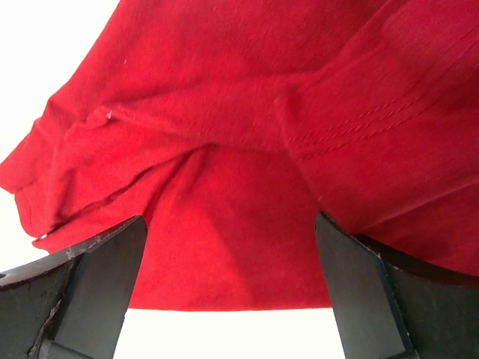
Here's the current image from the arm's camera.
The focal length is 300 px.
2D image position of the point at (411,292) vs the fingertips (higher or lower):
lower
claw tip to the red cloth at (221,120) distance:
5 centimeters
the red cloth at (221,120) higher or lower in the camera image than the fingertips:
higher
